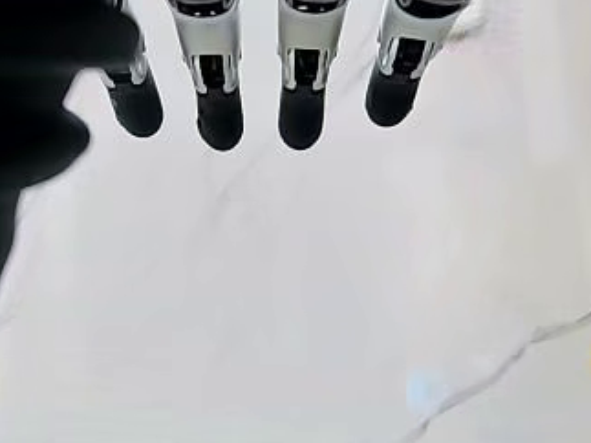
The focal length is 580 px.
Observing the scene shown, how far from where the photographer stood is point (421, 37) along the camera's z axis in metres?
0.142

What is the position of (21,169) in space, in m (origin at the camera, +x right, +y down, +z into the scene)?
(-0.026, -0.005, 0.053)

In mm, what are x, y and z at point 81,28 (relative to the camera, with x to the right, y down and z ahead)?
(-19, -17, 51)

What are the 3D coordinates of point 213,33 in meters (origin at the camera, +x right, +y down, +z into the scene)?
(-0.017, -0.039, 0.120)

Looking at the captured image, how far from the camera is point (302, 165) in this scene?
0.864 m

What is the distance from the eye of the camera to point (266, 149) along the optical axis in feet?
2.929

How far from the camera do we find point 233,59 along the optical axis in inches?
5.60

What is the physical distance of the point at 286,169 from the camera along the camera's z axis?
87.3 centimetres

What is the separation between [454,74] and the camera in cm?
80.5

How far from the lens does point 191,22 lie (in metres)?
0.113

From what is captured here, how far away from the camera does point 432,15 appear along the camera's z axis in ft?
0.407

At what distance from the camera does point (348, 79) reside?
0.862 m
